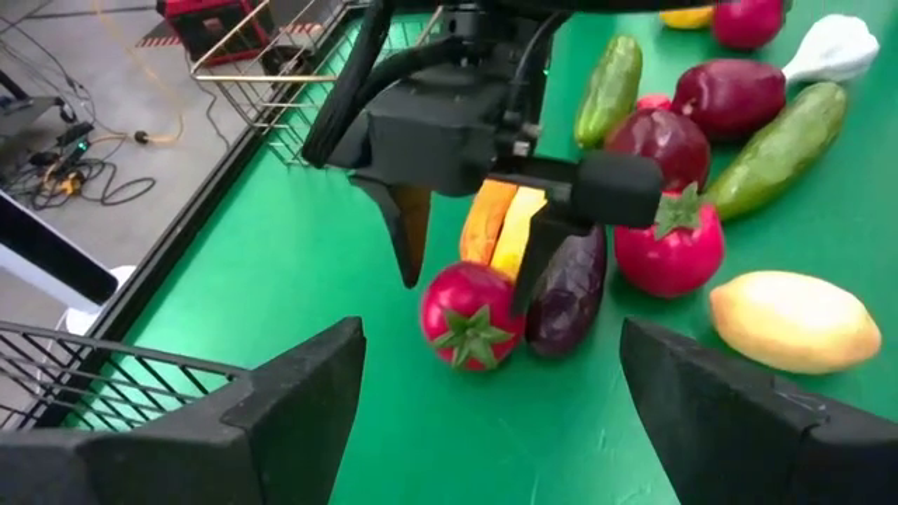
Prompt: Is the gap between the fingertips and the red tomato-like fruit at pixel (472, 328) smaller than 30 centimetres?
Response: Yes

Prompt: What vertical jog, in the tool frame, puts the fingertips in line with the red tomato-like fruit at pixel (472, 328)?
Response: 7.8 centimetres down

